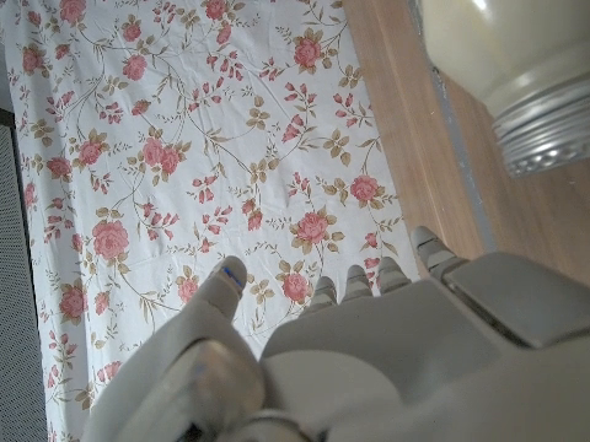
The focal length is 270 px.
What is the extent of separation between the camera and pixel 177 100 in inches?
24.29

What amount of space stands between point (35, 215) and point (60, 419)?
0.429 metres

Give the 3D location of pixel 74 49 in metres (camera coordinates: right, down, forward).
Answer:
(-0.561, -0.400, 0.692)

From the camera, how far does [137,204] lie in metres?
0.599

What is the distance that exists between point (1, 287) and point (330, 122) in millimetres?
1515

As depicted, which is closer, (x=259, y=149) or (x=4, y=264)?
(x=259, y=149)

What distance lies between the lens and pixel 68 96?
2.198ft

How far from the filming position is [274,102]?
0.572 m

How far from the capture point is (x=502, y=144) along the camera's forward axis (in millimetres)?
104

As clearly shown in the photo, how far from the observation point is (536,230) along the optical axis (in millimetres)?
173

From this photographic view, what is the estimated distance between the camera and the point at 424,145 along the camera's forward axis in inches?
12.52

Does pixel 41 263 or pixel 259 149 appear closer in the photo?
pixel 259 149

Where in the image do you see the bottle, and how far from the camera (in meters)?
[572, 117], 0.083 meters

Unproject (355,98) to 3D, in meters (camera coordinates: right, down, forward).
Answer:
(0.118, -0.218, 0.540)

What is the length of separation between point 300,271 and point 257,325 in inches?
5.02

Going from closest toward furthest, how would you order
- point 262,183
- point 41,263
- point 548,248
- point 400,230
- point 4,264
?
point 548,248 < point 400,230 < point 262,183 < point 41,263 < point 4,264

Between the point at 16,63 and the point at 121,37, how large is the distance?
0.320 m

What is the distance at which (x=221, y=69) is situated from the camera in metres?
0.605
